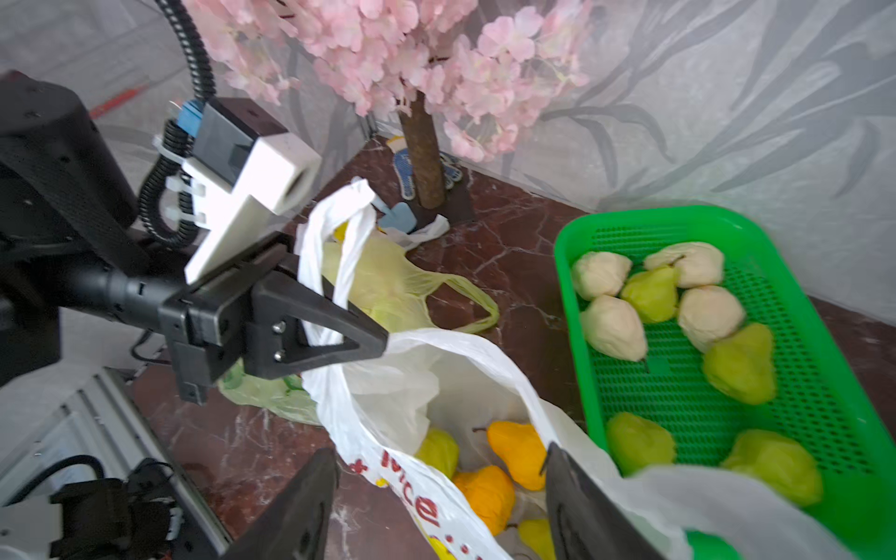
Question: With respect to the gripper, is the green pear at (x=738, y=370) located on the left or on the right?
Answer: Right, judging by the image.

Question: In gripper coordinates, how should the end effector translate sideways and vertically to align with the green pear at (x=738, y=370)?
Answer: It's 352 mm to the right and 163 mm down.

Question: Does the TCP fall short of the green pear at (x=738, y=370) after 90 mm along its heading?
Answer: yes

